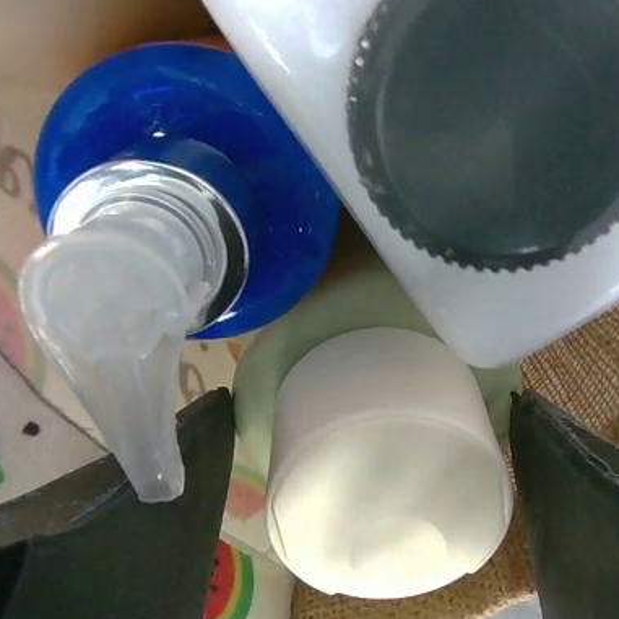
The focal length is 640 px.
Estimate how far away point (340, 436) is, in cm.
11.7
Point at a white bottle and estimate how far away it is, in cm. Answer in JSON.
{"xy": [484, 101], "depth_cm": 7.2}
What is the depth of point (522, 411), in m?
0.136
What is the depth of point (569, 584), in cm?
10.4
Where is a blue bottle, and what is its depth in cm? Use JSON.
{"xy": [189, 215], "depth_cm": 9.3}
